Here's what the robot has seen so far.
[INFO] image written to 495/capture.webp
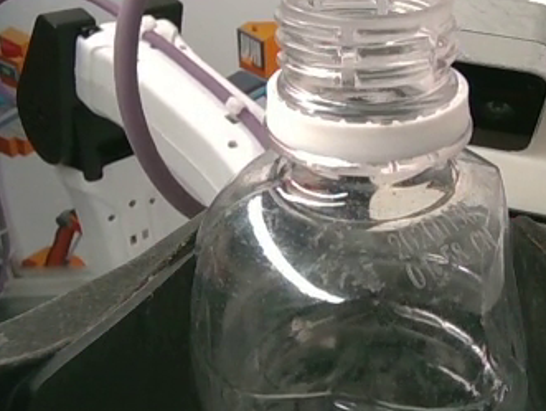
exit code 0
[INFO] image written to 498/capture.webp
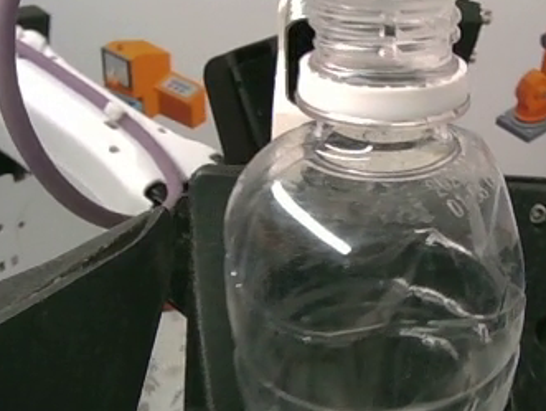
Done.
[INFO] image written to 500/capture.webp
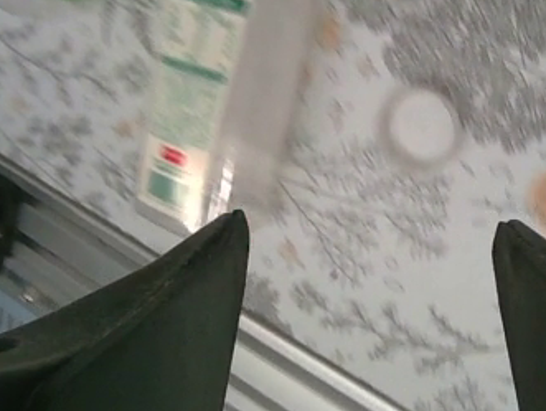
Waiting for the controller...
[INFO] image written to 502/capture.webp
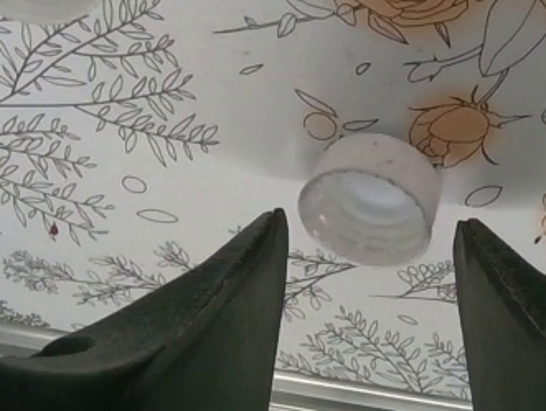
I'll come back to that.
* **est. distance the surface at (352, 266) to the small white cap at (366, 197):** 3.0 centimetres
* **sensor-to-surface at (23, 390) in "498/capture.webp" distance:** 9.7 centimetres
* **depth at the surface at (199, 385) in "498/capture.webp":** 18.0 centimetres
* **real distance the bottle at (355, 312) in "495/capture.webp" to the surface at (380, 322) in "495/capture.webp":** 0.4 centimetres
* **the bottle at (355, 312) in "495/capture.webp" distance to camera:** 9.6 centimetres
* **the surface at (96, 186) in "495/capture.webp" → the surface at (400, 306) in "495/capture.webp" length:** 42.3 centimetres
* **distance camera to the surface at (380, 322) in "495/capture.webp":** 9.6 centimetres
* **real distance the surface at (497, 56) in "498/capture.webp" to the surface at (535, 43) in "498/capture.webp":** 6.2 centimetres
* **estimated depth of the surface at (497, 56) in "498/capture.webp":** 87.6 centimetres
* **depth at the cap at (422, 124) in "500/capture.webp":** 30.3 centimetres
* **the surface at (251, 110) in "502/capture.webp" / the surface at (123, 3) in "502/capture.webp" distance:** 3.6 centimetres
